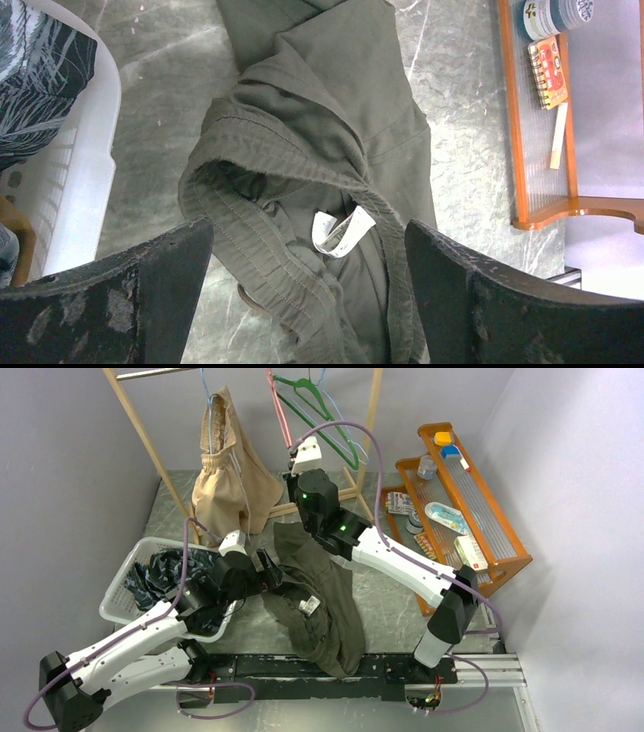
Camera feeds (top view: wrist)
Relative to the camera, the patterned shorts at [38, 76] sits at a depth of 0.123 m.
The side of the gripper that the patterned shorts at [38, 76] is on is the left.
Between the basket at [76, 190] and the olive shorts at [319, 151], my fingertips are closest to the basket.
